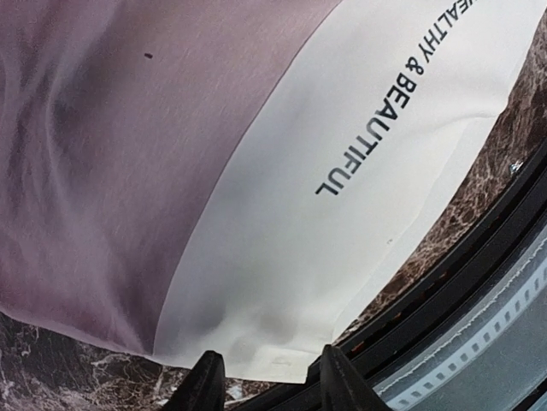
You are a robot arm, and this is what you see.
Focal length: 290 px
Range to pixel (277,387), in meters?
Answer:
0.138 m
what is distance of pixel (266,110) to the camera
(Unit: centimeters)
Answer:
8.5 cm
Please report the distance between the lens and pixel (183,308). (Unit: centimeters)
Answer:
10.9 cm
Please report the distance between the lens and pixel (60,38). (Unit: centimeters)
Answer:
6.6 cm
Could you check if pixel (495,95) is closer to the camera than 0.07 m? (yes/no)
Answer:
no
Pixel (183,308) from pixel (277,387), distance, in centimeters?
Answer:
7.5 cm
